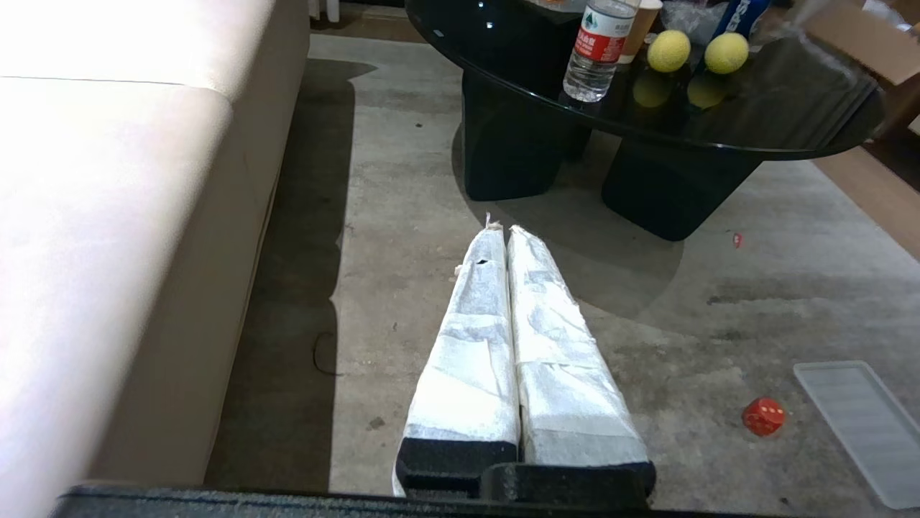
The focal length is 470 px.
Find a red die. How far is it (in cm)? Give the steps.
Position in the image: (765, 414)
Endpoints: (750, 430), (777, 403)
Span in the image = √((777 − 750)² + (430 − 403)²) = 38 px
True span ≈ 6.6 cm
Distance from the camera = focal length × true span ÷ span in the image = 470 × 6.6 ÷ 38 = 81.6 cm
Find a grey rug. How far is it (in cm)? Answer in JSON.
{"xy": [710, 311], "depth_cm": 101.4}
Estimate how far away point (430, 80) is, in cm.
157.0
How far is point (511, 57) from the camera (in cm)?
74.3
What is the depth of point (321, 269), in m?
0.95
